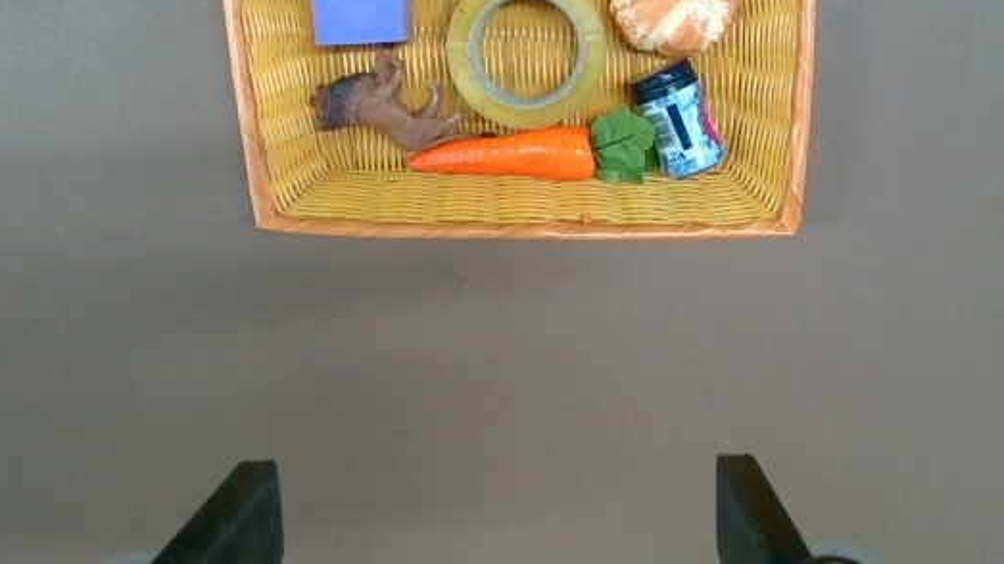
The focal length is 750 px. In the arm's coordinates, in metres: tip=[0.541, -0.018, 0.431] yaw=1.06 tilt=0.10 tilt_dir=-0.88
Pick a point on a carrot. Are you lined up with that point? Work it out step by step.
Carrot: pixel (555, 152)
Going straight down, the gripper lands at: (549, 166)
Offset right in the picture ~ 0.004 m
Offset up in the picture ~ 0.011 m
Picture right, in the arm's axes = (cos(yaw), sin(yaw)) = (cos(1.06), sin(1.06)) = (0.489, 0.872)
Picture up, in the arm's axes = (-sin(yaw), cos(yaw)) = (-0.872, 0.489)
Move = offset right * picture right + offset up * picture up = 0.004 * (0.489, 0.872) + 0.011 * (-0.872, 0.489) = (-0.008, 0.009) m
Target = tip + move = (0.541, -0.018) + (-0.008, 0.009) = (0.533, -0.009) m
Length of the move = sqrt((-0.008)**2 + 0.009**2) = 0.012 m
Lined up (within 0.02 m)? 0.012 < 0.02, so yes
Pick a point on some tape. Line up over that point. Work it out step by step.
Tape: pixel (513, 110)
Going straight down, the gripper lands at: (549, 166)
Offset right in the picture ~ -0.026 m
Offset up in the picture ~ 0.043 m
Picture right, in the arm's axes = (cos(yaw), sin(yaw)) = (cos(1.06), sin(1.06)) = (0.489, 0.872)
Picture up, in the arm's axes = (-sin(yaw), cos(yaw)) = (-0.872, 0.489)
Move = offset right * picture right + offset up * picture up = -0.026 * (0.489, 0.872) + 0.043 * (-0.872, 0.489) = (-0.050, -0.002) m
Target = tip + move = (0.541, -0.018) + (-0.050, -0.002) = (0.491, -0.020) m
Length of the move = sqrt((-0.050)**2 + (-0.002)**2) = 0.050 m
Lined up to begin with (within 0.02 m)? 0.050 >= 0.02, so no
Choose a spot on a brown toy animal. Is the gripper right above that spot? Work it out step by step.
Brown toy animal: pixel (363, 98)
Going straight down, the gripper lands at: (549, 166)
Offset right in the picture ~ -0.136 m
Offset up in the picture ~ 0.051 m
Picture right, in the arm's axes = (cos(yaw), sin(yaw)) = (cos(1.06), sin(1.06)) = (0.489, 0.872)
Picture up, in the arm's axes = (-sin(yaw), cos(yaw)) = (-0.872, 0.489)
Move = offset right * picture right + offset up * picture up = -0.136 * (0.489, 0.872) + 0.051 * (-0.872, 0.489) = (-0.111, -0.094) m
Target = tip + move = (0.541, -0.018) + (-0.111, -0.094) = (0.430, -0.112) m
Length of the move = sqrt((-0.111)**2 + (-0.094)**2) = 0.145 m
Lined up (within 0.02 m)? 0.145 >= 0.02, so no
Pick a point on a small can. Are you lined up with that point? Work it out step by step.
Small can: pixel (670, 100)
Going straight down, the gripper lands at: (549, 166)
Offset right in the picture ~ 0.087 m
Offset up in the picture ~ 0.050 m
Picture right, in the arm's axes = (cos(yaw), sin(yaw)) = (cos(1.06), sin(1.06)) = (0.489, 0.872)
Picture up, in the arm's axes = (-sin(yaw), cos(yaw)) = (-0.872, 0.489)
Move = offset right * picture right + offset up * picture up = 0.087 * (0.489, 0.872) + 0.050 * (-0.872, 0.489) = (-0.001, 0.100) m
Target = tip + move = (0.541, -0.018) + (-0.001, 0.100) = (0.540, 0.082) m
Length of the move = sqrt((-0.001)**2 + 0.100**2) = 0.100 m
Lined up (within 0.02 m)? 0.100 >= 0.02, so no
